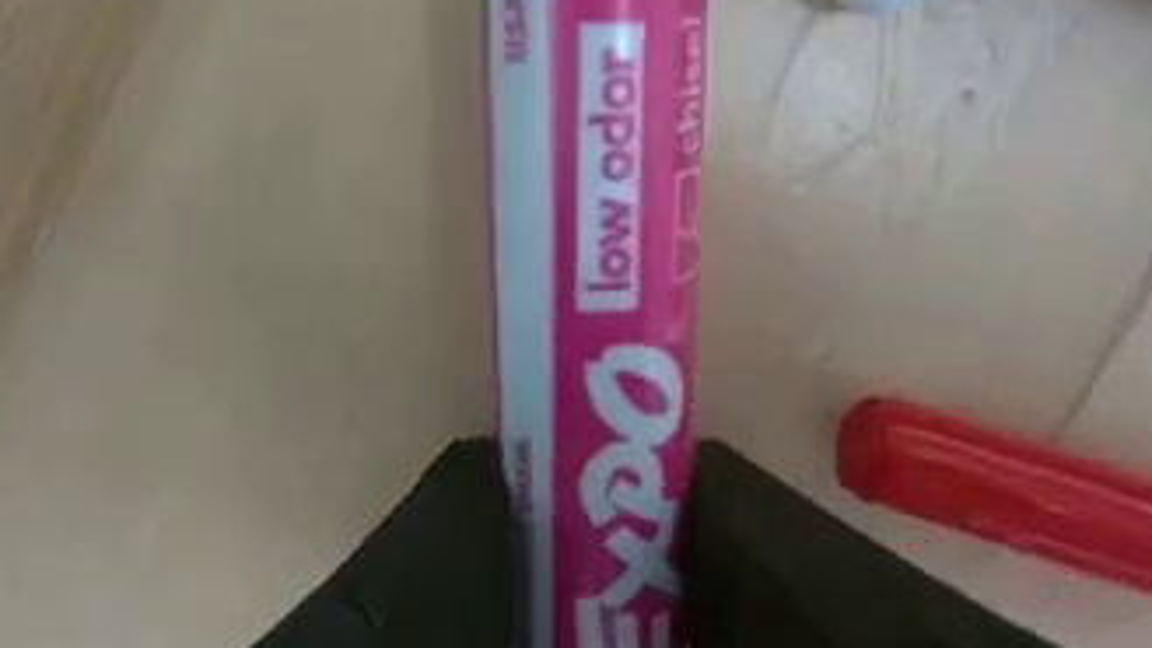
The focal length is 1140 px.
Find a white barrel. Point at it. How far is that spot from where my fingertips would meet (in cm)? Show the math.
Where the fingertips would meet: pixel (590, 476), depth ≈ 10.9 cm
White barrel: pixel (600, 173), depth ≈ 8.5 cm
Forward = object depth - fingertip depth = 8.5 - 10.9 = -2.4 cm
Right of the fingertips ≈ -0.2 cm
Down from the fingertips ≈ -2.7 cm
Total distance = √(forward² + right² + down²) = √((-2.4)² + (-0.2)² + (-2.7)²) = 3.6 cm
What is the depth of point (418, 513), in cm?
8.8
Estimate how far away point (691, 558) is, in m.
0.093
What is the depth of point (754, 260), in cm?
10.3
